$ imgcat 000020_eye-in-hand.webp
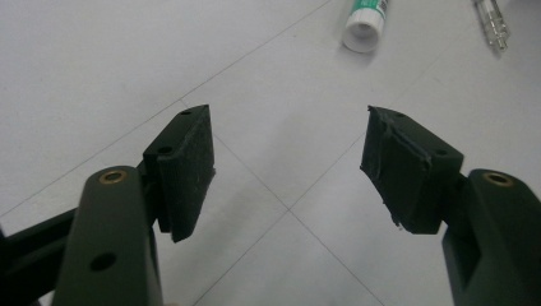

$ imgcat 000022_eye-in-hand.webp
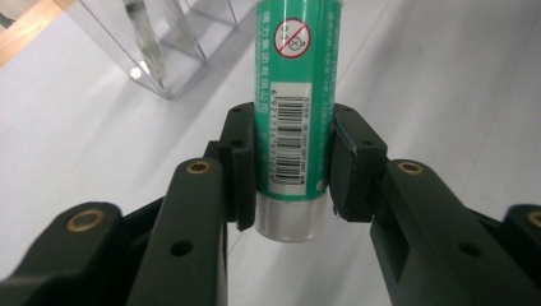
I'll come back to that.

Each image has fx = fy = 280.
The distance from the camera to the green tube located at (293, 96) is 9 centimetres.
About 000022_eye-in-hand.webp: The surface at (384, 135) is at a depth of 17 centimetres.
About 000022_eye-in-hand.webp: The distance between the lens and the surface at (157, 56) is 18 centimetres.
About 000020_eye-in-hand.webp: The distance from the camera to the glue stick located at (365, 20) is 18 centimetres.
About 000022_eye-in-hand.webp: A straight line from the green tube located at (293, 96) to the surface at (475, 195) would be 12 centimetres long.
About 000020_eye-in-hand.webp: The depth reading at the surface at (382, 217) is 15 centimetres.
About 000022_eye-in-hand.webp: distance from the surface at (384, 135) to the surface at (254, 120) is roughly 10 centimetres
